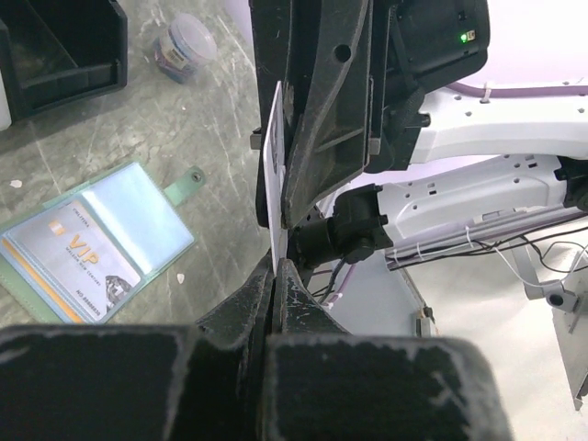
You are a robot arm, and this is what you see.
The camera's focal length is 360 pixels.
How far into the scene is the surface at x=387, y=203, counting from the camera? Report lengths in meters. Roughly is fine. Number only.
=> 0.45
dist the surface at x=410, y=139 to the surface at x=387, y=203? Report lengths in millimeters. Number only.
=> 151
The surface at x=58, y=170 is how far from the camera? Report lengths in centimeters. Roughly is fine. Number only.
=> 30
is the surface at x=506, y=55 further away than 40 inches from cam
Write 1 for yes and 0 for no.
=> 0
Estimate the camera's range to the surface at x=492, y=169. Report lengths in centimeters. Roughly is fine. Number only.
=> 40
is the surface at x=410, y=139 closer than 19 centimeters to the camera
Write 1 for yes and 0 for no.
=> 0
